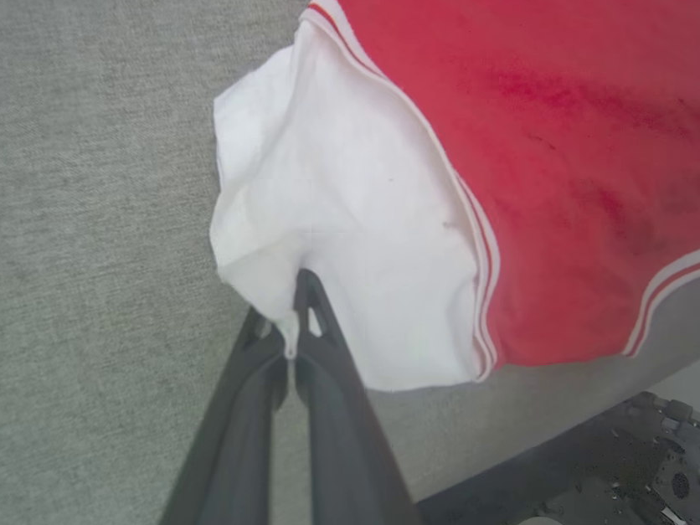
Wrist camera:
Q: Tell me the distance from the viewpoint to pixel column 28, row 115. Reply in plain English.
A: Roughly 0.130 m.
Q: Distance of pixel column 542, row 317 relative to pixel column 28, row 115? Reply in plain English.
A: The distance is about 0.217 m.
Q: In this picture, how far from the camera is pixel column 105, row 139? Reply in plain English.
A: 0.138 m, roughly.
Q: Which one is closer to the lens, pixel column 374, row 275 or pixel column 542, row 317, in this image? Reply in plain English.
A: Looks like pixel column 374, row 275.
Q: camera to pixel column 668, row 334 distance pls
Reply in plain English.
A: I'd say 0.218 m.
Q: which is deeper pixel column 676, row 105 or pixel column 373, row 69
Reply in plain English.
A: The more distant is pixel column 676, row 105.
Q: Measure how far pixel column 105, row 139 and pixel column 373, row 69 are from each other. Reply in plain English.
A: 0.110 m or so.
